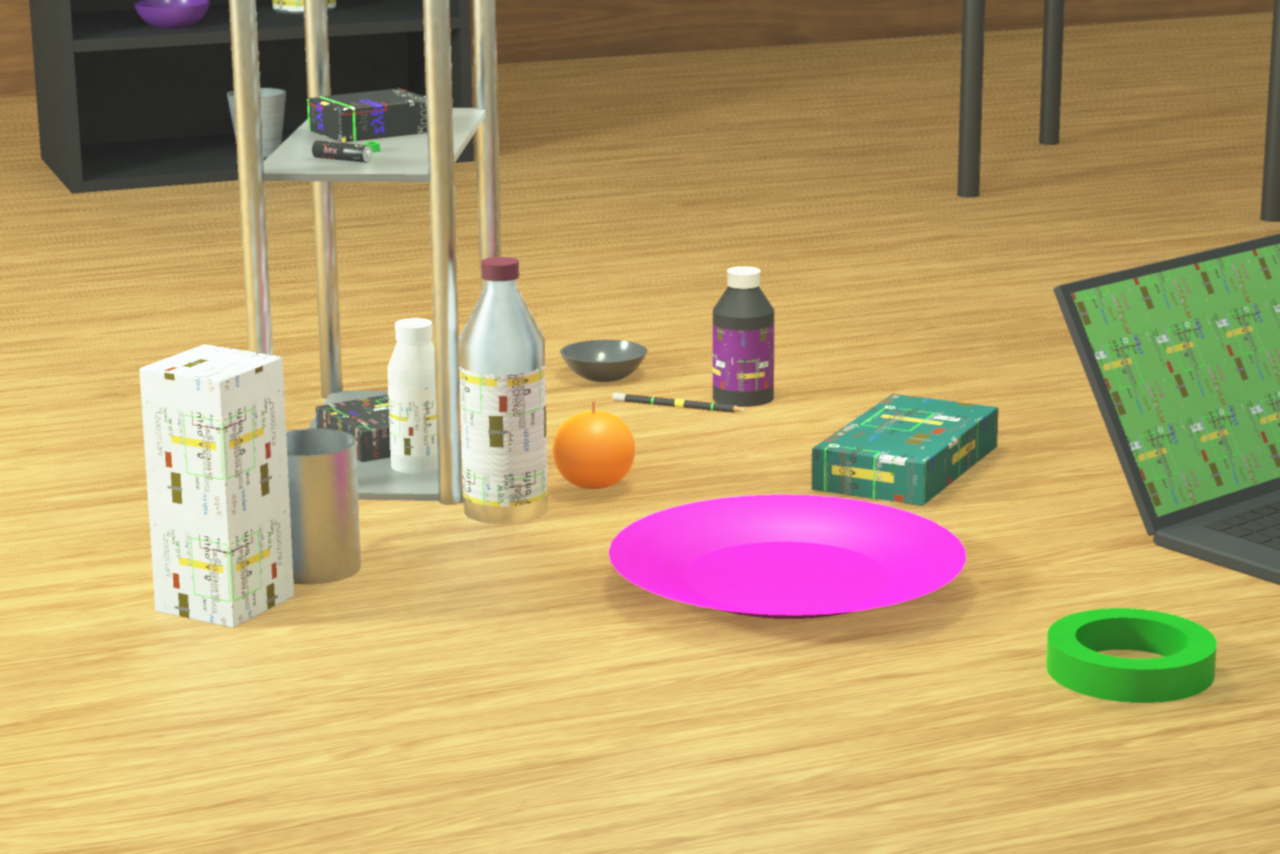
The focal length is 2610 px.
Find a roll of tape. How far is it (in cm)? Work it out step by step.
Pixel: (1131, 674)
Edge pixels: (1047, 651), (1215, 659)
Apparent size = √((1215 − 1047)² + (659 − 651)²) = 168 px
Real size ≈ 11.1 cm
Distance from the camera = focal length × real size ÷ apparent size = 2610 × 11.1 ÷ 168 = 172.4 cm
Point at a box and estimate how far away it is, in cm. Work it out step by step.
Pixel: (217, 484)
Edge pixels: (210, 346), (224, 625)
Apparent size = √((224 − 210)² + (625 − 346)²) = 279 px
Real size ≈ 20.2 cm
Distance from the camera = focal length × real size ÷ apparent size = 2610 × 20.2 ÷ 279 = 189.0 cm
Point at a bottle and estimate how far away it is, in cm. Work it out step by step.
Pixel: (413, 399)
Edge pixels: (409, 319), (414, 472)
Apparent size = √((414 − 409)² + (472 − 319)²) = 153 px
Real size ≈ 13.0 cm
Distance from the camera = focal length × real size ÷ apparent size = 2610 × 13.0 ÷ 153 = 221.8 cm
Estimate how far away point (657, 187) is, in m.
3.350
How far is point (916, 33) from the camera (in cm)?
458.6
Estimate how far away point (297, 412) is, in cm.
238.9
